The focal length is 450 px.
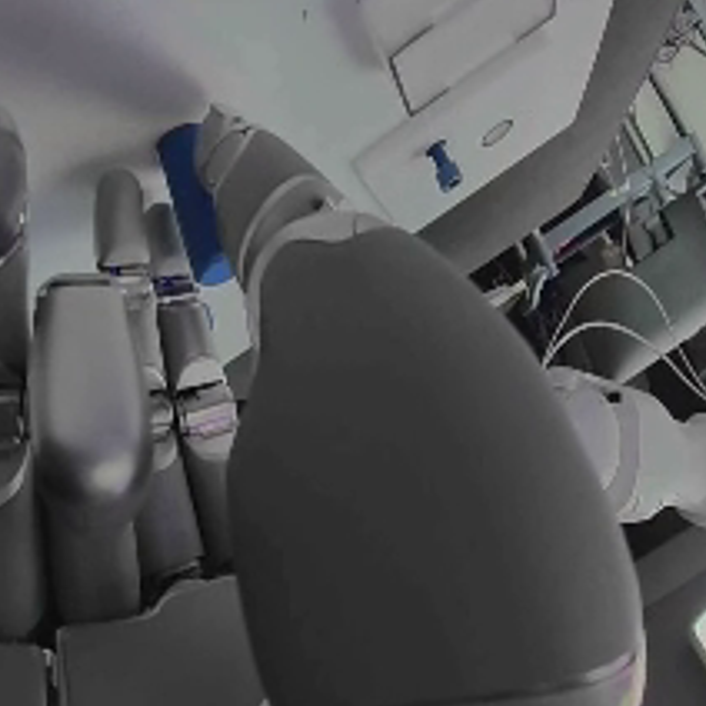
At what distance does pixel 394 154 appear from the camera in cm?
21.7

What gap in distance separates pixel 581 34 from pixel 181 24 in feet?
0.722

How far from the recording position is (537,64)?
0.207 meters

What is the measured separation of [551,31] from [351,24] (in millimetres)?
121

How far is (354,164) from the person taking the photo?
0.711 feet

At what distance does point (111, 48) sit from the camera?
0.084 m

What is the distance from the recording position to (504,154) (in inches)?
11.93

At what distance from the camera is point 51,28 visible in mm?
70

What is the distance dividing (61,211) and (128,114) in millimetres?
37

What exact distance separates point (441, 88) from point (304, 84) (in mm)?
52

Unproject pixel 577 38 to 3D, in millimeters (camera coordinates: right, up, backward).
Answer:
(130, 136, -211)

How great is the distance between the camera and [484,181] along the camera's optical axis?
1.085 ft

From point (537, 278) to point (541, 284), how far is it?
0.072 feet

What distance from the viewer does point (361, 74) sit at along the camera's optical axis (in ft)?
0.524

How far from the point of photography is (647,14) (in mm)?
233

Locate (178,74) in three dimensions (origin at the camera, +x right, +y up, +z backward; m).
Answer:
(-0.045, 0.059, -0.103)

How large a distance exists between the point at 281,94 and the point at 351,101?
0.121ft

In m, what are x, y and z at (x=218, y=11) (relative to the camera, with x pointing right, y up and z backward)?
(-0.035, 0.075, -0.104)
